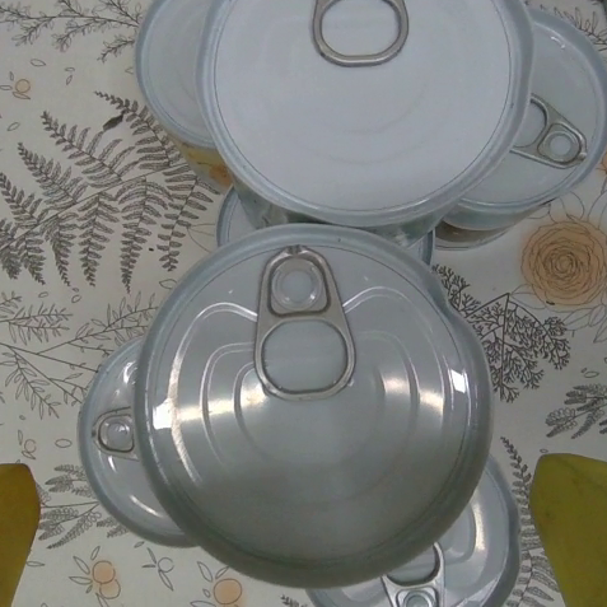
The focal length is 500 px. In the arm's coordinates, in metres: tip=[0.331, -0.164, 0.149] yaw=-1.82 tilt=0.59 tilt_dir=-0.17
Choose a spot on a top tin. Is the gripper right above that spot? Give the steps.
Top tin: at (313, 387)
Where the gripper would land: (285, 474)
Offset right in the picture ≈ 0.006 m
Offset up in the picture ≈ 0.018 m
Picture right, in the arm's axes = (cos(yaw), sin(yaw)) = (cos(-1.82), sin(-1.82)) = (-0.247, -0.969)
Picture up, in the arm's axes = (-sin(yaw), cos(yaw)) = (0.969, -0.247)
Move = offset right * picture right + offset up * picture up = 0.006 * (-0.247, -0.969) + 0.018 * (0.969, -0.247) = (0.016, -0.010) m
Goal = tip + move = (0.331, -0.164) + (0.016, -0.010) = (0.347, -0.174) m
Length of the move = sqrt(0.016^2 + (-0.010)^2) = 0.019 m
Lined up (within 0.02 m)? 0.019 < 0.02, so yes
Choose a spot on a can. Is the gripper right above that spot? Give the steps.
Can: at (166, 54)
Where the gripper would land: (285, 474)
Offset right in the picture ≈ -0.044 m
Offset up in the picture ≈ 0.138 m
Picture right, in the arm's axes = (cos(yaw), sin(yaw)) = (cos(-1.82), sin(-1.82)) = (-0.247, -0.969)
Picture up, in the arm's axes = (-sin(yaw), cos(yaw)) = (0.969, -0.247)
Move = offset right * picture right + offset up * picture up = -0.044 * (-0.247, -0.969) + 0.138 * (0.969, -0.247) = (0.145, 0.009) m
Goal = tip + move = (0.331, -0.164) + (0.145, 0.009) = (0.476, -0.155) m
Length of the move = sqrt(0.145^2 + 0.009^2) = 0.145 m
Lined up (within 0.02 m)? 0.145 >= 0.02, so no
